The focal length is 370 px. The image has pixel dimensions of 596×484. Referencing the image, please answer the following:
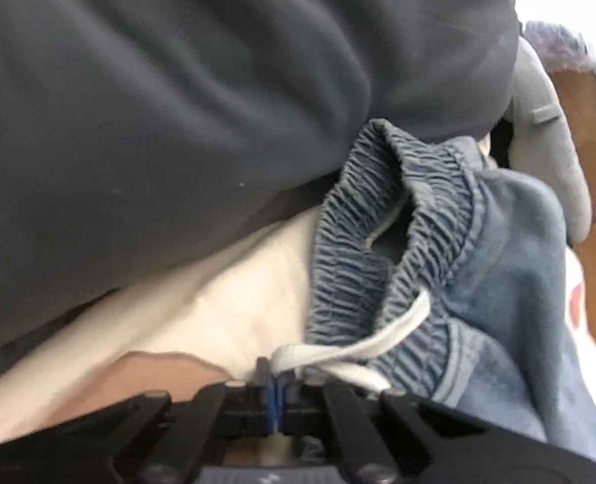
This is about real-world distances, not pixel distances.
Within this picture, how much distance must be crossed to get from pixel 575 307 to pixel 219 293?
1.264 feet

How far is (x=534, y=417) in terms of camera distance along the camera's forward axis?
0.143 metres

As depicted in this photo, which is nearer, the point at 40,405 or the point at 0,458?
the point at 0,458

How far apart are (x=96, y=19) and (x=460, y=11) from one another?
0.221 metres

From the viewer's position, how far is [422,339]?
154 millimetres

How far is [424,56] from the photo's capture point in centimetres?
19.6

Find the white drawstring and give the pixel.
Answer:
(352, 346)

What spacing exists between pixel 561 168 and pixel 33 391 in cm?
48.0

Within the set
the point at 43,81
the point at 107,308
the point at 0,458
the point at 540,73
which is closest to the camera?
the point at 0,458

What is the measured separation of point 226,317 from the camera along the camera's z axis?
0.169m

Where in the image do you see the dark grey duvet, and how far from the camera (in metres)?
(123,103), 0.089 metres

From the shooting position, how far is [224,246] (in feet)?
0.623

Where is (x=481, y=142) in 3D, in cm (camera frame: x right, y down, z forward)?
(17.5, -9.9, 31.2)

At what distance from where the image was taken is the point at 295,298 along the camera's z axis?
194 mm

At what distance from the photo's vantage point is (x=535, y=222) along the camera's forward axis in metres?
0.175

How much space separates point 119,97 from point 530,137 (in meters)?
0.404

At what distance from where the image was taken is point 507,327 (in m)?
0.166

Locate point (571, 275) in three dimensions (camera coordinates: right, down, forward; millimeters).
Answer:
(317, 28, 338)

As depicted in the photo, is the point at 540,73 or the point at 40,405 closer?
the point at 40,405
